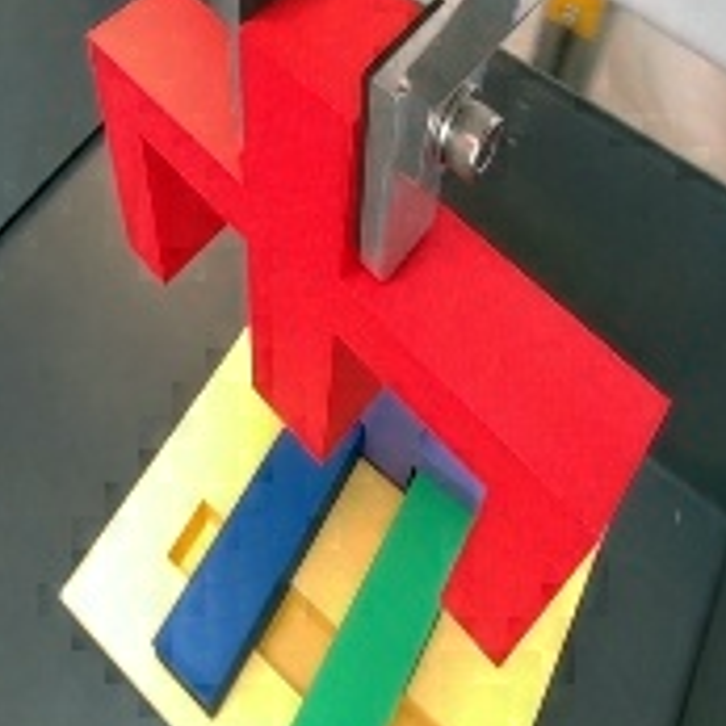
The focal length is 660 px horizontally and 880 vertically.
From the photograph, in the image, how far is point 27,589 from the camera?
0.395 metres

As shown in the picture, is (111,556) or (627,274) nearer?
(111,556)

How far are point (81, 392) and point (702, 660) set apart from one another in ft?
1.368

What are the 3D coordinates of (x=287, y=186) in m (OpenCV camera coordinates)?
(-0.016, -0.028, 0.138)

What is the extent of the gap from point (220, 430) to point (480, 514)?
0.878 feet

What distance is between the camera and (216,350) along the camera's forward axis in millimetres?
475

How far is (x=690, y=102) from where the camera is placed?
17.99 inches

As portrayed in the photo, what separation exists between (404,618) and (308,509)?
6.4 centimetres

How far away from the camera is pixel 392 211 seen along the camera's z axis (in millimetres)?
126

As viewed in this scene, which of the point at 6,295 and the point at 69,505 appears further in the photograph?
the point at 6,295

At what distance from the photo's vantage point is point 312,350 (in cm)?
16.5

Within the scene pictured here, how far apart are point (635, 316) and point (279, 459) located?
0.234 m

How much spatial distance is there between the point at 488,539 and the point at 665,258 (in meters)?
0.293

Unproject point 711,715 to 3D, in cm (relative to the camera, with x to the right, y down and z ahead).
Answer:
(19.2, 14.6, 39.1)

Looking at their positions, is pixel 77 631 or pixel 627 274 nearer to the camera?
pixel 77 631

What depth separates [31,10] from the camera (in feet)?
1.646

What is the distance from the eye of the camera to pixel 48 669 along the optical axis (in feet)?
1.243

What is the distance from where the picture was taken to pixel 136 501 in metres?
0.369

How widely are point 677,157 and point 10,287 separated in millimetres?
457

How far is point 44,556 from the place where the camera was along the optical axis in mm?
404

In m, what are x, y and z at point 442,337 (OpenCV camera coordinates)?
(0.016, -0.004, 0.138)

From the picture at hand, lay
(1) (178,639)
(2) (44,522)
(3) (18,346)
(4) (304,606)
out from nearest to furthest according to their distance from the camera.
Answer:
(1) (178,639) < (4) (304,606) < (2) (44,522) < (3) (18,346)

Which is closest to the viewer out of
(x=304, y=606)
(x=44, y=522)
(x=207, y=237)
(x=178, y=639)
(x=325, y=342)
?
(x=325, y=342)
